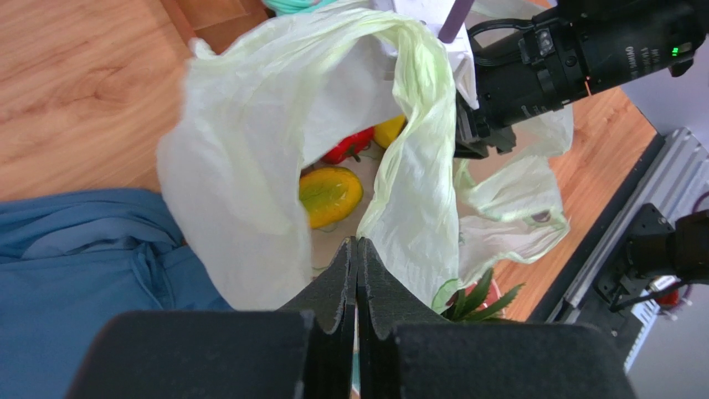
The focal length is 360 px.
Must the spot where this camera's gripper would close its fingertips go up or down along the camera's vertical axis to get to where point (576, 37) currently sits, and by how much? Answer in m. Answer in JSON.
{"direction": "up", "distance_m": 0.114}

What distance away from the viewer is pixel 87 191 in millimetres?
338

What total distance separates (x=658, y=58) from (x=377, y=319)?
0.225 m

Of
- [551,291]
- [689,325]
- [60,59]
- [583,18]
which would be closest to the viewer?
[583,18]

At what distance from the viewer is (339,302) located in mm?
83

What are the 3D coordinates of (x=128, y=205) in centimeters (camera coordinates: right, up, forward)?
(-21.3, -0.2, 32.8)

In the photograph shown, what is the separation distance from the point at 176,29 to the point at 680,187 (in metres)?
0.840

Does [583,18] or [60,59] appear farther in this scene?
[60,59]

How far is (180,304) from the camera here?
0.335 metres

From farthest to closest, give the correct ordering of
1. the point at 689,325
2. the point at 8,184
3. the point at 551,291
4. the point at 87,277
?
the point at 689,325 > the point at 551,291 > the point at 8,184 > the point at 87,277

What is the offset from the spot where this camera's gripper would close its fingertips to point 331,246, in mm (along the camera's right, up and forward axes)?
(-33, -32, 280)

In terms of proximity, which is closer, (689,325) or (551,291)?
(551,291)

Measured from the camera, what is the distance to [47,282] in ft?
0.937

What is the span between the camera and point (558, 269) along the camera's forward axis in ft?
1.706

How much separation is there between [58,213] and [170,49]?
0.226 metres

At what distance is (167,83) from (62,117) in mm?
109

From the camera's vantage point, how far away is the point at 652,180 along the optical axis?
2.024ft

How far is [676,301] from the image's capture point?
0.564 m

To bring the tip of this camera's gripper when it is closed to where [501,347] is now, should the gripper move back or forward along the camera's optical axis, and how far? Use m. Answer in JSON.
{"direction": "back", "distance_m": 0.117}

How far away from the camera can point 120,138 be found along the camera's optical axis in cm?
38.6

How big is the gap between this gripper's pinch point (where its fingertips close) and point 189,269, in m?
0.258

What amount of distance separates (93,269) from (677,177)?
870 mm

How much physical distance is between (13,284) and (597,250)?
693 millimetres

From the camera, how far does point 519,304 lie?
1.602 feet

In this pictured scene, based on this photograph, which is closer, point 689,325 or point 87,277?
point 87,277

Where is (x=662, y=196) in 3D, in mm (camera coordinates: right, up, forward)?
(524, 10, 615)

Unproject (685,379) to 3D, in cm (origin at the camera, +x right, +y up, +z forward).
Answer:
(49.5, -26.7, 54.1)
